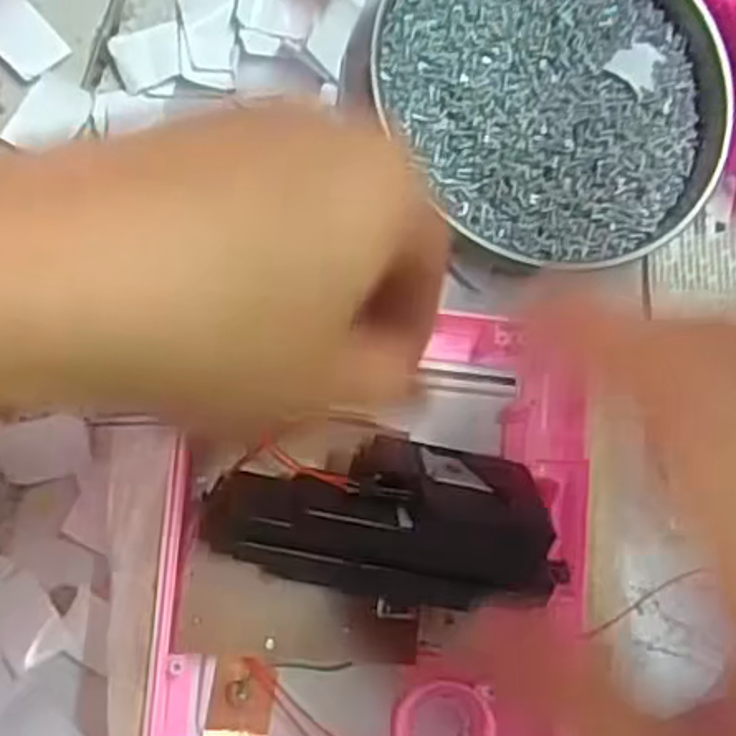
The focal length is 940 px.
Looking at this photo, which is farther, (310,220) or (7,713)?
(7,713)

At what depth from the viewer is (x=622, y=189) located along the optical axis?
1.184ft

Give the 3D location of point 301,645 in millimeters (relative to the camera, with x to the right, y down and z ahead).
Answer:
(-20, 85, 286)

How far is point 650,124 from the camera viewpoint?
36.8 cm

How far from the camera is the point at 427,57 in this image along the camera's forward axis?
0.357m

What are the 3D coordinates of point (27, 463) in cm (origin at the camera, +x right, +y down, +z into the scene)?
(-11.4, 3.2, 30.9)

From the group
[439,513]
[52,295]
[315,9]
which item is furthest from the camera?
[315,9]

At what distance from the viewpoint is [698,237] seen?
14.94 inches

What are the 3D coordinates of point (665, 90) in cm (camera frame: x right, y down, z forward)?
(11.2, -10.5, 37.1)

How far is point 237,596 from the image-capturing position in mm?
283

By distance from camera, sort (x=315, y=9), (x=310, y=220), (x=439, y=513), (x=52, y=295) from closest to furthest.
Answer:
(x=52, y=295) → (x=310, y=220) → (x=439, y=513) → (x=315, y=9)

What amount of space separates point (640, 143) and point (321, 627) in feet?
0.707

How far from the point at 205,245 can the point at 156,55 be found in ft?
0.674

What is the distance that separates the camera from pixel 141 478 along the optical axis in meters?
0.286

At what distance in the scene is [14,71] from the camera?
0.314 meters

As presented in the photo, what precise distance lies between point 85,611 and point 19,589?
0.074 ft

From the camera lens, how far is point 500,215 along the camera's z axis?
35.5 centimetres

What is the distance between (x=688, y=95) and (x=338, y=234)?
24.3 cm

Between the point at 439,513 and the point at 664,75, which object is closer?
the point at 439,513

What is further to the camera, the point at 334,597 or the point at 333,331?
the point at 334,597

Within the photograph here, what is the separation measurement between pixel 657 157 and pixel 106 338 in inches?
10.73

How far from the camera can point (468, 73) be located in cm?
36.2
